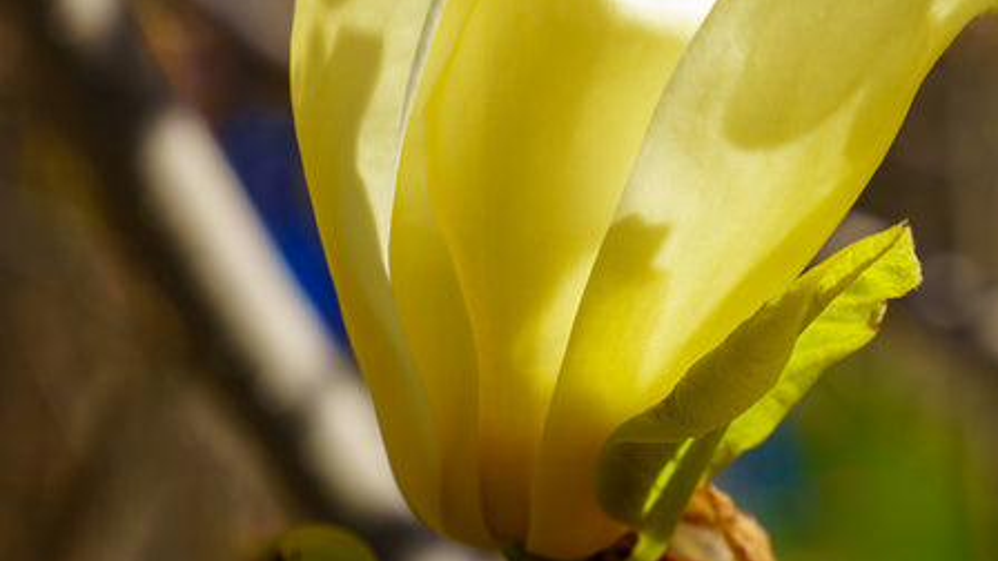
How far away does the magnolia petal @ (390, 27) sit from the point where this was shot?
175mm

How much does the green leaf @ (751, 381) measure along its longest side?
31mm

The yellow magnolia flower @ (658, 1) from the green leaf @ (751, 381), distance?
31mm

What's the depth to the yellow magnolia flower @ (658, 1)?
180mm

